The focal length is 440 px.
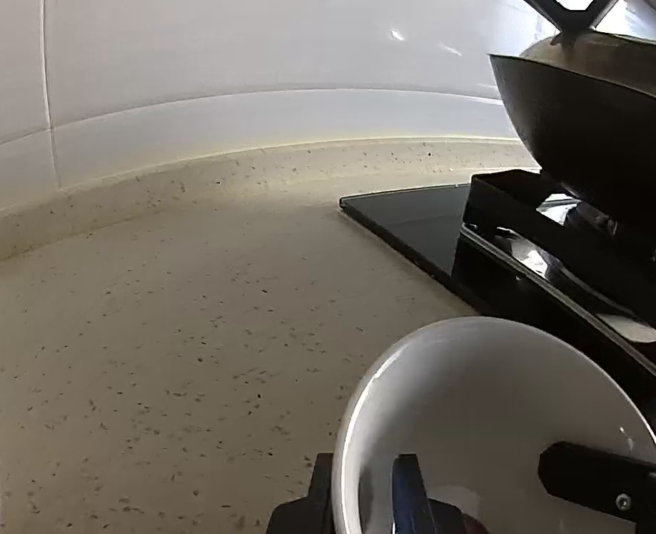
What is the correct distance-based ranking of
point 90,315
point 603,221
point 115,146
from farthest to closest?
point 115,146
point 603,221
point 90,315

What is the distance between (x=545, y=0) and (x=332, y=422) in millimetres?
284

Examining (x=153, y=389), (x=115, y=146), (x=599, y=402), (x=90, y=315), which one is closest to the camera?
(x=599, y=402)

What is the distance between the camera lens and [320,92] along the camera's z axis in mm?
395

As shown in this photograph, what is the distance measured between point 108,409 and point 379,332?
0.447 feet

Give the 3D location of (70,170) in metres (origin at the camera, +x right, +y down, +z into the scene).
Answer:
(-0.205, -0.084, 0.306)

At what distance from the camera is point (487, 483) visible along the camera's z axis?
13.7 centimetres

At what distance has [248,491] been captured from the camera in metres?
0.14

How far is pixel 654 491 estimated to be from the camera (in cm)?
8.6

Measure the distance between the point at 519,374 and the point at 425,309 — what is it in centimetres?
11.1

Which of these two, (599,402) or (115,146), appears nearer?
(599,402)

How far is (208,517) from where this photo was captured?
0.13 metres

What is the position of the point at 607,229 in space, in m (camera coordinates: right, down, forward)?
(0.189, -0.032, 0.262)

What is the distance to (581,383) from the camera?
12.7 centimetres

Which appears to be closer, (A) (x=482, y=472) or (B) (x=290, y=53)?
(A) (x=482, y=472)

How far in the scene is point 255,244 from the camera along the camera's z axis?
30.0 cm

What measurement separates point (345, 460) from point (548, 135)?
22.0 cm

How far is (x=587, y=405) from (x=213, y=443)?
0.455 feet

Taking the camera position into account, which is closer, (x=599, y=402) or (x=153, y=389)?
(x=599, y=402)

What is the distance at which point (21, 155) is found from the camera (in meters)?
0.28

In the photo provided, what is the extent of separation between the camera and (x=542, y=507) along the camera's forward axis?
0.416 feet

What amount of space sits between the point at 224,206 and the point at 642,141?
296 millimetres

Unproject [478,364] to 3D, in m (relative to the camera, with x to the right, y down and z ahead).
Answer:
(0.048, 0.030, 0.132)
